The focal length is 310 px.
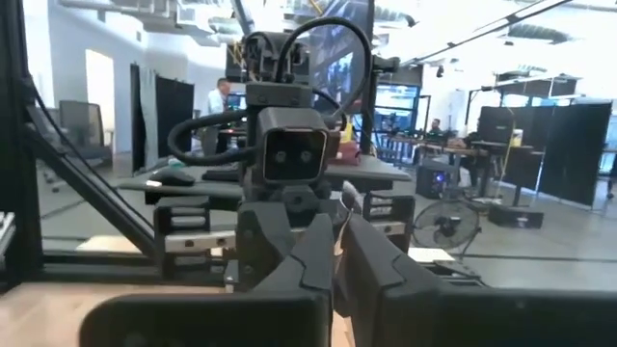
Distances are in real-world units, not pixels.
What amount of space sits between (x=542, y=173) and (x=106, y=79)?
21.467 ft

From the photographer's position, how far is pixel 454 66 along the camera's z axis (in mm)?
4760

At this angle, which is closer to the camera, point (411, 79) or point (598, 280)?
point (598, 280)

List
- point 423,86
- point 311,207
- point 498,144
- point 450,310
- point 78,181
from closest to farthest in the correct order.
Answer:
point 450,310, point 311,207, point 78,181, point 498,144, point 423,86

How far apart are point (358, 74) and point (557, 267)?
9.744 ft

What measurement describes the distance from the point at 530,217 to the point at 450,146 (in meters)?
1.336

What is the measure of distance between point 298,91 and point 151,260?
406 mm

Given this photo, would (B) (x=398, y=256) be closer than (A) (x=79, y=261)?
Yes

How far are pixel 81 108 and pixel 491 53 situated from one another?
571.4 centimetres

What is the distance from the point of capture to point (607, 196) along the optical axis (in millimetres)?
4252

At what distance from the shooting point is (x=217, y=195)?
32.32 inches

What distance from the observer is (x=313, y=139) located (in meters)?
0.220

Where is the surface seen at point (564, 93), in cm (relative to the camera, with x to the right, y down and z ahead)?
(361.8, -114.0, 434.5)

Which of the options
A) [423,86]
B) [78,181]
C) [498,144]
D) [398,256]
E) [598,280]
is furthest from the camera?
[423,86]

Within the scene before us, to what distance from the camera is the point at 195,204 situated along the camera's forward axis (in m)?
0.204

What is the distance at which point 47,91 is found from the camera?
4218mm

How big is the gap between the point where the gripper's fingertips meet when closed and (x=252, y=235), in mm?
97

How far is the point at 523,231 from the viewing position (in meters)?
3.522

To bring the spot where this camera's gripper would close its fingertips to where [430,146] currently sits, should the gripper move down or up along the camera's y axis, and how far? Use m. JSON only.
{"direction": "up", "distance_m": 0.446}

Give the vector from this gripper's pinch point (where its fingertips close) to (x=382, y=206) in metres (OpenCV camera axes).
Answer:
(0.046, 0.005, 0.124)

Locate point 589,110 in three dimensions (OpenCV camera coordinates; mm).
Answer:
(3721, -854, 4077)

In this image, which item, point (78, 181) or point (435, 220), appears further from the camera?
point (435, 220)

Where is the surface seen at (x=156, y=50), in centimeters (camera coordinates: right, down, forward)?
(-235.6, -196.4, 489.8)

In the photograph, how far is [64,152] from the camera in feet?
1.493

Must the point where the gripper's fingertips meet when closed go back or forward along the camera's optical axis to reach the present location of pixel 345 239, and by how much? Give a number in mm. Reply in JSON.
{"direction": "back", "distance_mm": 20}

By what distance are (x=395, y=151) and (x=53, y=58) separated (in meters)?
5.093

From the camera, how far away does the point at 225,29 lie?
190.73 inches
